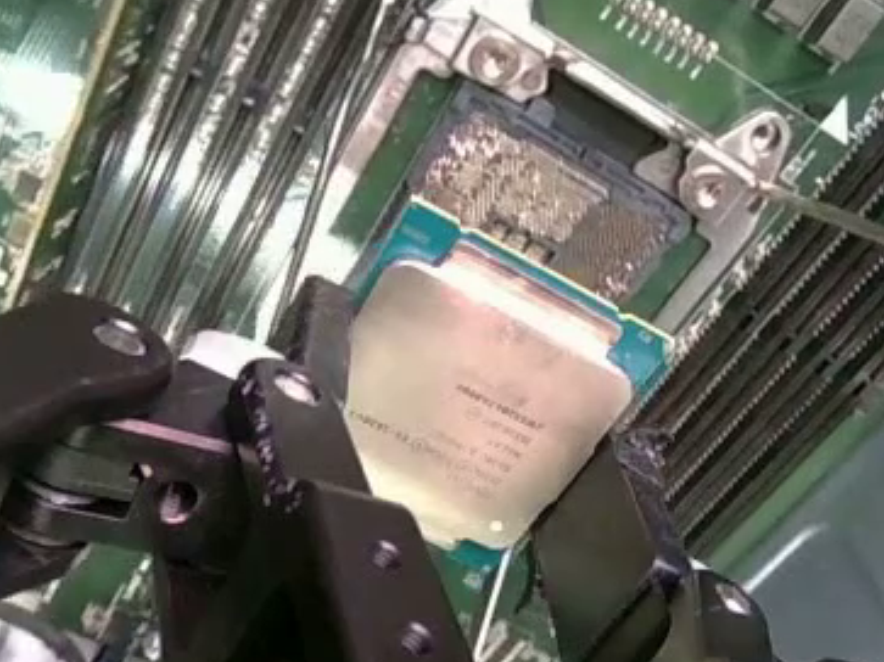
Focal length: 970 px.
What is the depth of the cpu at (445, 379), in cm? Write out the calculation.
Real size ≈ 4.2 cm
Edge pixels: (351, 328), (588, 458)
Apparent size = √((588 − 351)² + (458 − 328)²) = 270 px
Distance = focal length × real size / apparent size = 970 × 4.2 / 270 = 15.1 cm
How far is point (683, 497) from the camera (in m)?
0.219
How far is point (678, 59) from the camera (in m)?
0.169
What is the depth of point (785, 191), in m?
0.168
